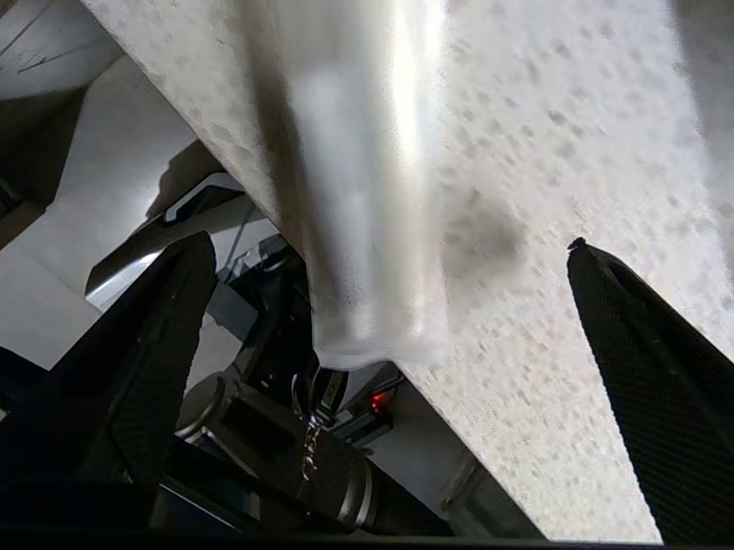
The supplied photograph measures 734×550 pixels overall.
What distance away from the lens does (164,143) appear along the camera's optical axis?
1.03 meters

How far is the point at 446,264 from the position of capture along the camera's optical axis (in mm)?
143

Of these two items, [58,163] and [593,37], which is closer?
[593,37]

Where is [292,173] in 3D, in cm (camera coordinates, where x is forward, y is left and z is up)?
(12.7, 1.9, 2.6)

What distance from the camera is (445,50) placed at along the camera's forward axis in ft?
0.36

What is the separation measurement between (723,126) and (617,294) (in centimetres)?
5.4

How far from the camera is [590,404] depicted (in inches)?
6.86

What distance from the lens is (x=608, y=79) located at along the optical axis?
0.376ft

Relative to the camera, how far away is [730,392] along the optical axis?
0.08 metres

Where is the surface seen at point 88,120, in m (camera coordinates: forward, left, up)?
(0.999, 0.572, 0.319)

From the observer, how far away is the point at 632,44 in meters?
0.11

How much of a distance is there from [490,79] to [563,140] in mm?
24

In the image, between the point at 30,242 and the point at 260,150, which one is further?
the point at 30,242

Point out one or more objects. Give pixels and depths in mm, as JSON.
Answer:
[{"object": "blurred wrapper", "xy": [367, 191], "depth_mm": 119}]

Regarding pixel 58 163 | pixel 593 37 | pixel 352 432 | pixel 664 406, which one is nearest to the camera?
pixel 664 406

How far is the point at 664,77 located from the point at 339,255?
0.09m

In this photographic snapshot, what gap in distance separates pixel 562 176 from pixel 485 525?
169.0cm

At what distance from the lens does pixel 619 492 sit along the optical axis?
0.20 meters
